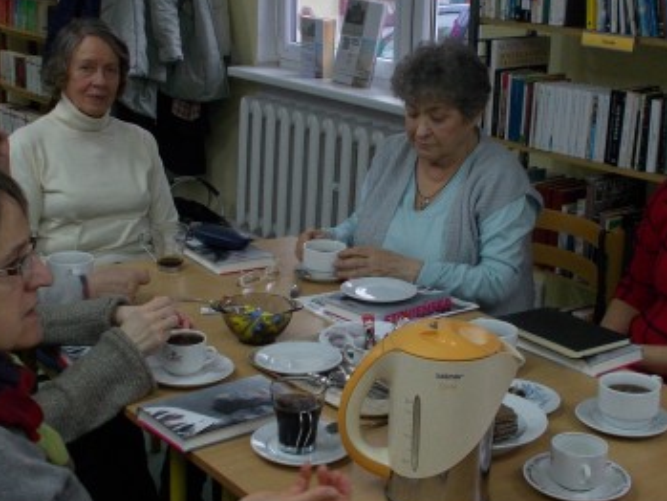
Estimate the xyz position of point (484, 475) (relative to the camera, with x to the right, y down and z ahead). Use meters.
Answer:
(0.20, 0.30, 1.49)

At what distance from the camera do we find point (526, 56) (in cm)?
354

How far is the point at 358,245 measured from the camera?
2.75m

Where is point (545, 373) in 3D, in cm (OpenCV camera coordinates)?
(38, 22, 200)

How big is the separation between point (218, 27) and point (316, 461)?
3.60 metres

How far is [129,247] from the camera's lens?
293cm

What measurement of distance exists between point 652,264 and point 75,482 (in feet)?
5.11

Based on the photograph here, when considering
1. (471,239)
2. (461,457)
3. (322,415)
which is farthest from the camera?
(471,239)

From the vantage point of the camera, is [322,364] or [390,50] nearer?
[322,364]

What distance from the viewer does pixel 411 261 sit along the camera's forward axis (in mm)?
2487

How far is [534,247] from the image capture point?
2.86m

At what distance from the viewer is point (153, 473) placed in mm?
3195

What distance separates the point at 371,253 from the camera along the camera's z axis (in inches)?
97.3

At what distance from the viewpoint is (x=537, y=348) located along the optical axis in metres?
2.08

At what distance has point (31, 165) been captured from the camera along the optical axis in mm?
2883

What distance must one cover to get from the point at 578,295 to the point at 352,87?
1.34 metres

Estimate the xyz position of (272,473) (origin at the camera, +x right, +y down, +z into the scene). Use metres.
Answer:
(-0.09, 0.32, 1.60)

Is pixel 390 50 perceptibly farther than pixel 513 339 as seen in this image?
Yes

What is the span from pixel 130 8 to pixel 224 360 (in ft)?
9.60

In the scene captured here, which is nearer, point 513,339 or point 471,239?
point 513,339

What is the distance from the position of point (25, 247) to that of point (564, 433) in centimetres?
86

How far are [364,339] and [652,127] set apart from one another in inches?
55.0

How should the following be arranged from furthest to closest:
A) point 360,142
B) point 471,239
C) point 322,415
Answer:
point 360,142
point 471,239
point 322,415
